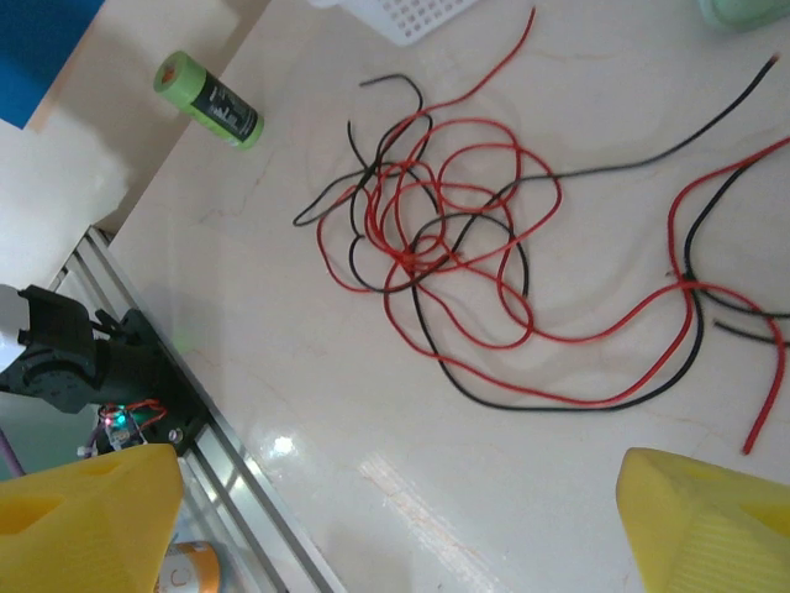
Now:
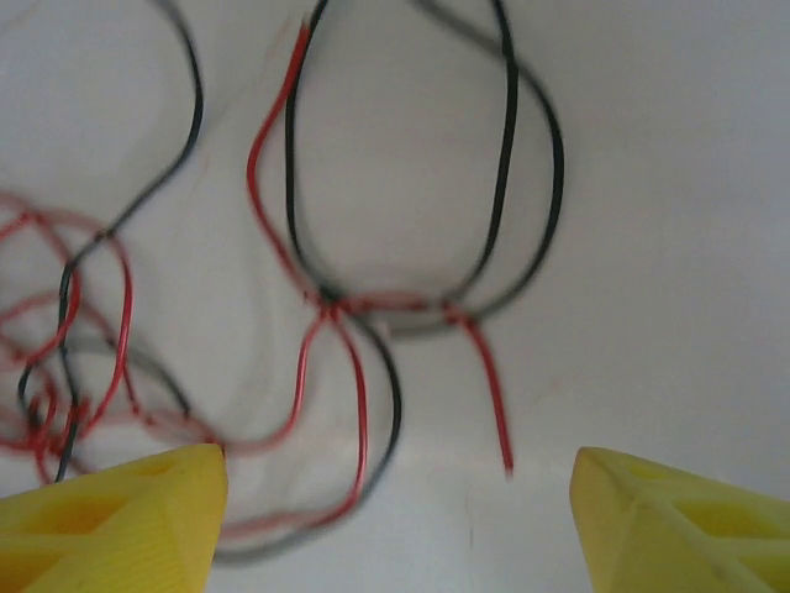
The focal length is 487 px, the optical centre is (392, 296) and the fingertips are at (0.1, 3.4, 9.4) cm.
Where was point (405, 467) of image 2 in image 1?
[654, 411]
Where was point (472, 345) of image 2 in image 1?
[775, 358]
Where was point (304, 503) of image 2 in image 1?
[562, 392]
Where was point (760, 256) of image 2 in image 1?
out of view
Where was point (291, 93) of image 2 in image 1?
[745, 166]
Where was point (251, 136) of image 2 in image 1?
[698, 174]
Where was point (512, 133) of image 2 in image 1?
out of view
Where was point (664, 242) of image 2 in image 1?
out of view
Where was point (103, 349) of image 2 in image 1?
[497, 233]
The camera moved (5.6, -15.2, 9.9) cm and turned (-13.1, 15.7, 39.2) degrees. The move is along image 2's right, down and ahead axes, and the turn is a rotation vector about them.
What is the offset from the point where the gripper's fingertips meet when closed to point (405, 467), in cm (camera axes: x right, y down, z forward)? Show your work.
Match in image 1: (654, 411)
Lens distortion: small
Without the rotation = (654, 411) rotated by (13.1, -15.7, -39.2) degrees = (487, 169)
Disparity in y = 169 - 467 = -298 px
Pixels from centre = 169 - 296 = -127 px
Depth = (focal length · move down - pixels from centre · move ahead) / disparity = (487 · (-15.2) - (-127) · 9.9) / (-298) = (-7402.4 - (-1257.3)) / (-298) = -6145.1 / (-298) = 20.6 cm
Right of the camera = (x - centre x) · depth / focal length = (405 - 392) · 20.6 / 487 = 0.5 cm
Down from the camera = (y - centre y) · depth / focal length = (467 - 296) · 20.6 / 487 = 7.2 cm
Offset = (right, down, depth) - fingertips = (0.5, 7.2, 20.6) - (0.1, 3.4, 9.4) = (0.4, 3.8, 11.2) cm
Between the fingers? no
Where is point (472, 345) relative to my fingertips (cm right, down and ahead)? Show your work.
Match in image 1: (775, 358)
Lens distortion: small
Without the rotation = (775, 358) rotated by (13.1, -15.7, -39.2) degrees = (539, 64)
Disparity in y = 64 - 345 = -281 px
Pixels from centre = 64 - 296 = -232 px
Depth = (focal length · move down - pixels from centre · move ahead) / disparity = (487 · (-15.2) - (-232) · 9.9) / (-281) = (-7402.4 - (-2296.8)) / (-281) = -5105.6 / (-281) = 18.2 cm
Right of the camera = (x - centre x) · depth / focal length = (472 - 392) · 18.2 / 487 = 3.0 cm
Down from the camera = (y - centre y) · depth / focal length = (345 - 296) · 18.2 / 487 = 1.8 cm
Offset = (right, down, depth) - fingertips = (3.0, 1.8, 18.2) - (0.1, 3.4, 9.4) = (2.9, -1.6, 8.8) cm
Between the fingers? no
